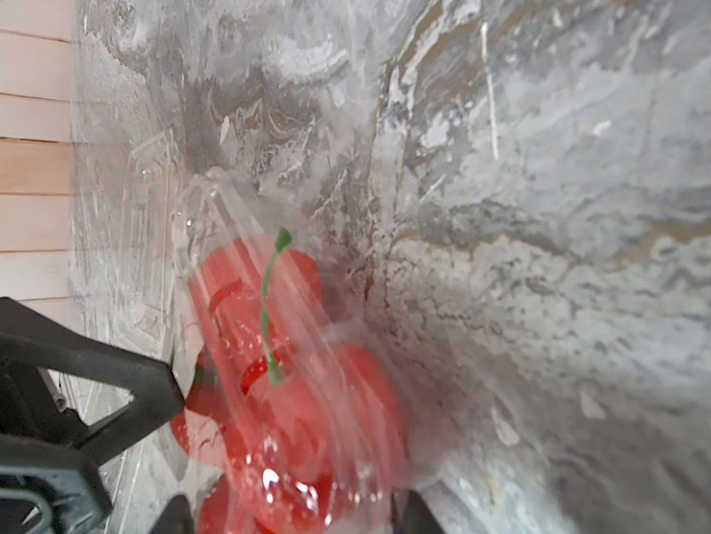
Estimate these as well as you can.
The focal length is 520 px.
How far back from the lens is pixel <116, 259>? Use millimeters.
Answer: 398
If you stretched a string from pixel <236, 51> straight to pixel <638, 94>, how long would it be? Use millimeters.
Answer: 161
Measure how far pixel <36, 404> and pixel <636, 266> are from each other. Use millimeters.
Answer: 173
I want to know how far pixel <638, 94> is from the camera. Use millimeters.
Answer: 87
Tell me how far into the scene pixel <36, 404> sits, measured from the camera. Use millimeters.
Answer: 165
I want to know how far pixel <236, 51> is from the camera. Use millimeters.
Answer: 205
